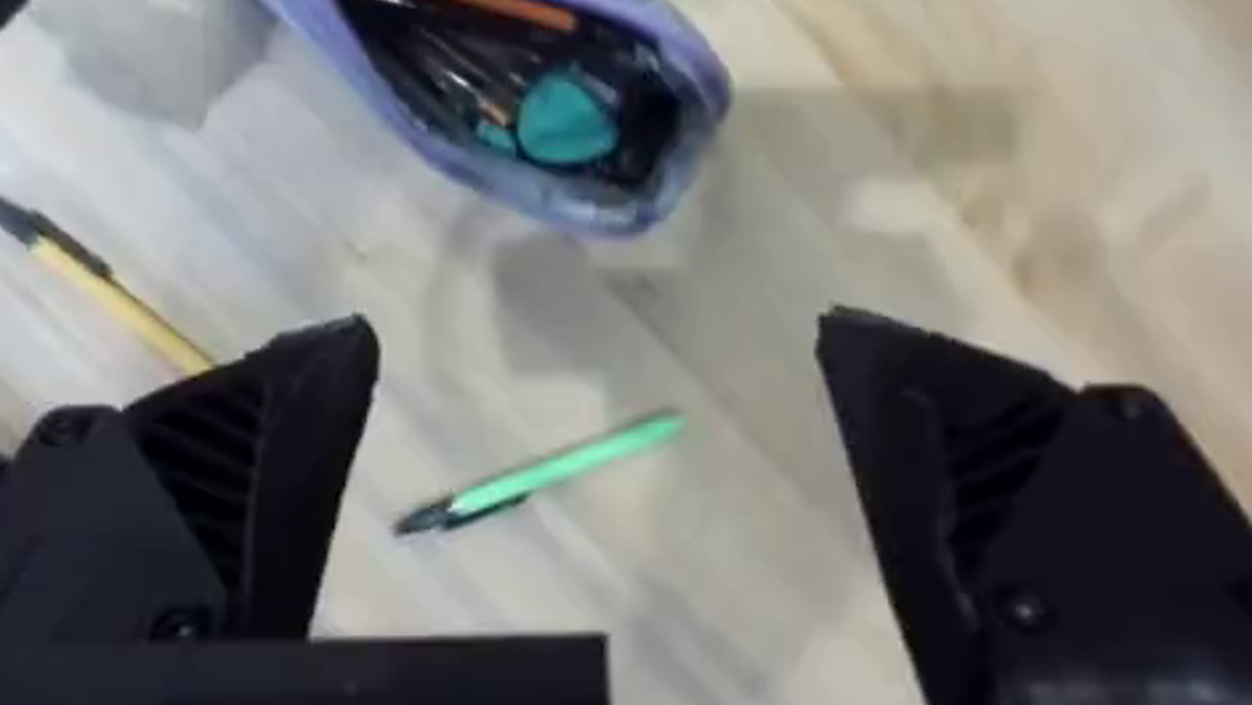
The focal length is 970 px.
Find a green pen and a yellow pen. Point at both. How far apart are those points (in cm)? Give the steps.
Green pen: pixel (538, 469), depth ~ 45.0 cm
Yellow pen: pixel (102, 285), depth ~ 44.0 cm
Difference in the image plane ~ 21.4 cm
Depth difference = 45.0 - 44.0 = 1.0 cm
Distance = sqrt(difference in the image plane**2 + depth difference**2) = sqrt(21.4**2 + 1.0**2) = 21.4 cm
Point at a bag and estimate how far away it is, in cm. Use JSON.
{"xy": [461, 33], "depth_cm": 39.1}
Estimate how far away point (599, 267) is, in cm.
43.6
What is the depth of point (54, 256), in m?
0.437
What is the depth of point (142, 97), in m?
0.429
